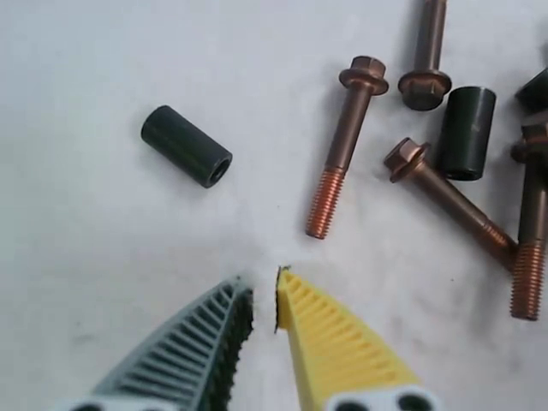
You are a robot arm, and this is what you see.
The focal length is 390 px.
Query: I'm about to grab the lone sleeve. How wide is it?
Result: approximately 1.8 centimeters
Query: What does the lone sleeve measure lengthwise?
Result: approximately 3.8 centimeters
